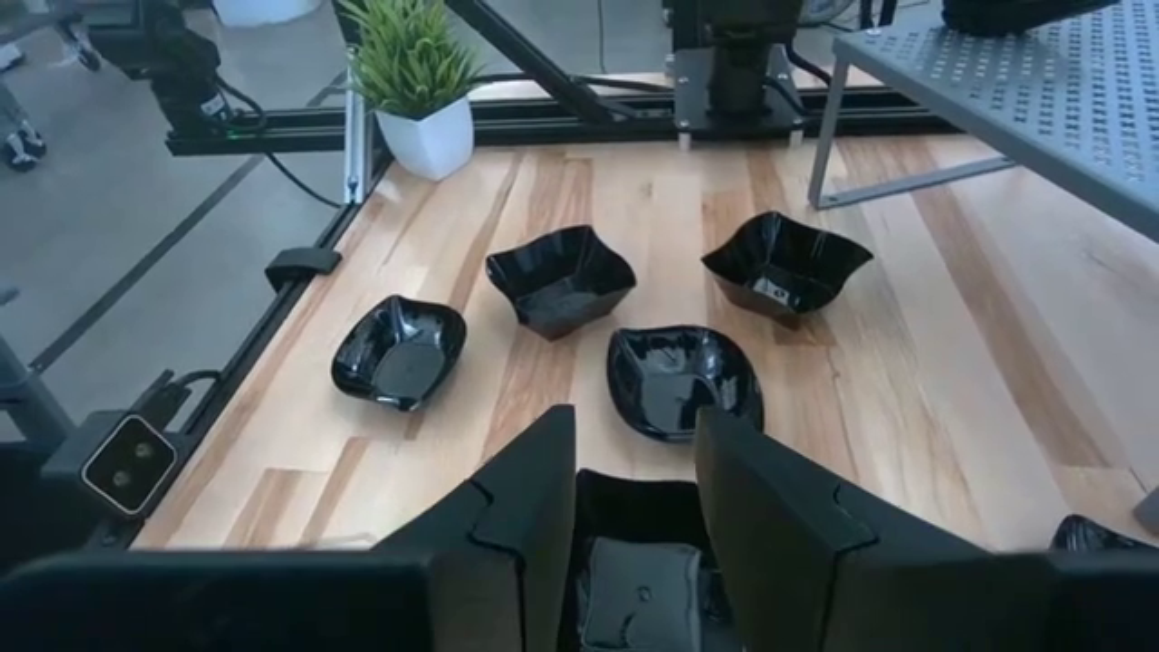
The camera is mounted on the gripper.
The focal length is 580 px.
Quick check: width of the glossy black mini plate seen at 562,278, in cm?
8.3 centimeters
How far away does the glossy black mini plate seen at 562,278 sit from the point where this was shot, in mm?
439 millimeters
